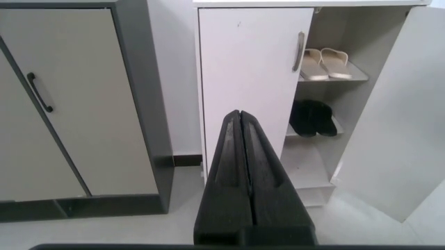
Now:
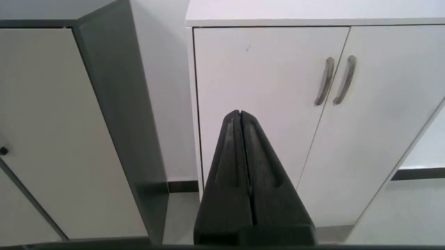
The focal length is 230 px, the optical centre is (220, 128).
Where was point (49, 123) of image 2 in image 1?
[86, 85]
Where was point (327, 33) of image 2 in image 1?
[297, 13]
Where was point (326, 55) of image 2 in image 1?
[297, 30]
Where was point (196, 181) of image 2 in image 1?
[200, 155]
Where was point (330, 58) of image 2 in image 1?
[301, 33]
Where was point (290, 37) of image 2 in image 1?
[269, 16]
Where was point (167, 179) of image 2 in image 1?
[173, 153]
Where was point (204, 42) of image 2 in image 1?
[207, 21]
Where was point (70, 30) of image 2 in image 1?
[109, 10]
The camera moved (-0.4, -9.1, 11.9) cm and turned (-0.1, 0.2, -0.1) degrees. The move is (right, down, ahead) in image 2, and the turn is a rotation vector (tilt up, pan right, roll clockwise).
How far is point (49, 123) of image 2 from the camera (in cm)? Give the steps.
Same point in image 1: (86, 85)
Lens distortion: small
With the camera's turn undone = (86, 85) rotated by (0.1, -0.2, 0.1) degrees = (85, 84)
Shift in y = 84 - 123 = -39 px
Pixels from centre = 84 - 128 = -44 px
Depth = (focal length * move down - pixels from centre * move ahead) / shift = (230 * (-9.1) - (-44) * 11.9) / (-39) = (-2093 - (-523.6)) / (-39) = -1569.4 / (-39) = 40.2 cm
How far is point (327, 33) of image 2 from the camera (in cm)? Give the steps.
Same point in image 1: (297, 13)
Lens distortion: small
With the camera's turn undone = (297, 13) rotated by (0.1, -0.2, 0.1) degrees = (296, 13)
Shift in x = 296 - 327 = -31 px
Pixels from centre = 296 - 220 = 76 px
Depth = (focal length * move right - pixels from centre * move ahead) / shift = (230 * (-0.4) - 76 * 11.9) / (-31) = (-92 - 904.4) / (-31) = -996.4 / (-31) = 32.1 cm
